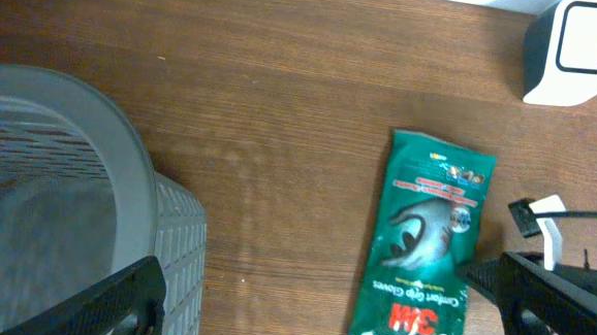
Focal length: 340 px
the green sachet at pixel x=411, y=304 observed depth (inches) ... 16.4
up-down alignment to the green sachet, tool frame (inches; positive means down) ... +10.9
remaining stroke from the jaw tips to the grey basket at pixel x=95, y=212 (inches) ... 10.0
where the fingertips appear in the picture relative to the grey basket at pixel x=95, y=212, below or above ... below
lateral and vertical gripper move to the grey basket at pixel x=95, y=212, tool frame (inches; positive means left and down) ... [+11.0, +6.4]
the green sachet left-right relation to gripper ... right
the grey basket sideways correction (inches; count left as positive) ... +11.0
